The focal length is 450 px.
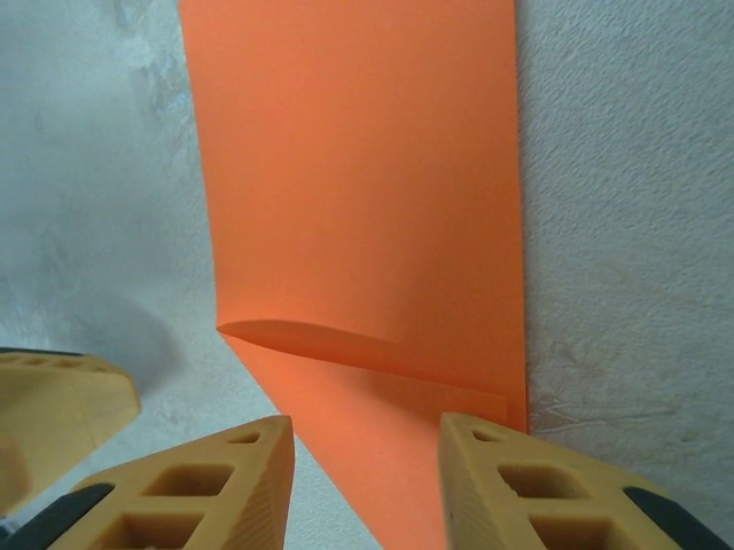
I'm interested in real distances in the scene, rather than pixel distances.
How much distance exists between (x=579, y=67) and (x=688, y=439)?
6.8 cm

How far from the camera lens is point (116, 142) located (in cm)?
16.5

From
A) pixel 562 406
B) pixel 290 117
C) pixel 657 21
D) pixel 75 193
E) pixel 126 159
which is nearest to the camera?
pixel 657 21

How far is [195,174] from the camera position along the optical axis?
0.14 meters

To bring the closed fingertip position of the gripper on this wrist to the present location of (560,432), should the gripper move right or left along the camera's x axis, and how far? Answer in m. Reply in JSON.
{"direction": "right", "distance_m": 0.040}

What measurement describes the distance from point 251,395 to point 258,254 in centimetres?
5.0

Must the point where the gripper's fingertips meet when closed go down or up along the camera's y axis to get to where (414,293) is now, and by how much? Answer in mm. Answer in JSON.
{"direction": "up", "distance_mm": 29}

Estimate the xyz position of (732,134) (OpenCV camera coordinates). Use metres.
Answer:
(0.056, -0.021, 0.068)

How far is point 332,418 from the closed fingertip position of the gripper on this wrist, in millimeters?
38

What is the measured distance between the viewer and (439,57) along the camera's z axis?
0.09m

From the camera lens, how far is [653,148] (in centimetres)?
7.3

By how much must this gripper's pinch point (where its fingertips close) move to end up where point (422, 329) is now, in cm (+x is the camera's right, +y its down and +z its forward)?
(1.3, -2.0, 1.2)

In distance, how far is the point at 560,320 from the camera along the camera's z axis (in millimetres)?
88

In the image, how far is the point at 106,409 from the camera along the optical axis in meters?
0.16

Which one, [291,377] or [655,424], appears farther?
[291,377]

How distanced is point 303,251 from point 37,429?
0.12m

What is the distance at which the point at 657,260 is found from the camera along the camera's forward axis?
0.08 m

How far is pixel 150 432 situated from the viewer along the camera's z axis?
19.8 cm

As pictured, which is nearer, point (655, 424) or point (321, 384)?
point (655, 424)

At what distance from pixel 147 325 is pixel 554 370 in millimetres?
153

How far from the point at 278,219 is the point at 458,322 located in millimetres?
58

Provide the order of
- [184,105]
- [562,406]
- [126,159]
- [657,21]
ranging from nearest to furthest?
[657,21] → [562,406] → [184,105] → [126,159]

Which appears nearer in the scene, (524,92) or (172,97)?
(524,92)

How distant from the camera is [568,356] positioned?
0.290 feet

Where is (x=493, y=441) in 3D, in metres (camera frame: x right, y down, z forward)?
(0.023, 0.030, 0.080)

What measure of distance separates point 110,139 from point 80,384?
3.54 inches

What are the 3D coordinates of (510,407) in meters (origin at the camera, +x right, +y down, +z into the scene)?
(0.032, 0.029, 0.097)
